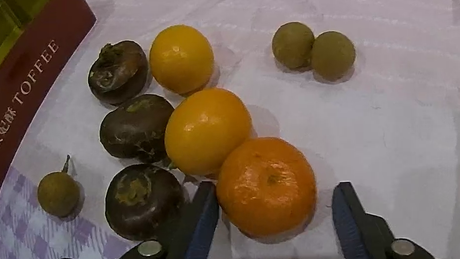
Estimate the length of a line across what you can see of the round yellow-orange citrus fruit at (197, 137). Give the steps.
True size ≈ 3.9 cm
Edge pixels: (174, 164), (235, 95)
Apparent size = √((235 − 174)² + (164 − 95)²) = 92 px
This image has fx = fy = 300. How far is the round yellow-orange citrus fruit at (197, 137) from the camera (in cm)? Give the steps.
Depth = focal length × true size ÷ apparent size = 300 × 3.9 ÷ 92 = 12.7 cm
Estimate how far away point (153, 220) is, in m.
0.111
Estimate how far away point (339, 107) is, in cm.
15.2
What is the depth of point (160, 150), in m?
0.133
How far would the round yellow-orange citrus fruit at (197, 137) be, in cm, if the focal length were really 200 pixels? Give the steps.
Depth = focal length × true size ÷ apparent size = 200 × 3.9 ÷ 92 = 8.5 cm
